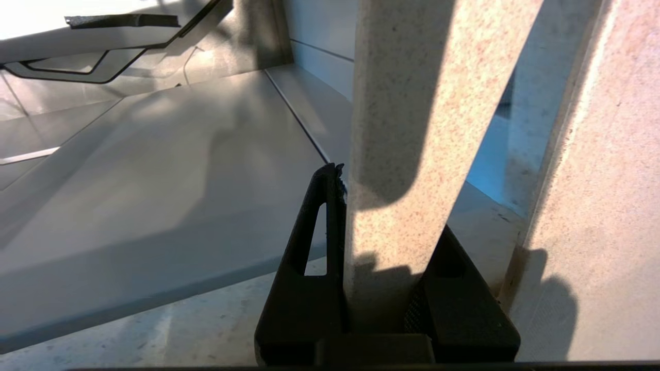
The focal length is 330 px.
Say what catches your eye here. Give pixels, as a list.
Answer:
- cutting board (407, 129)

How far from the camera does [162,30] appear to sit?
0.54 metres
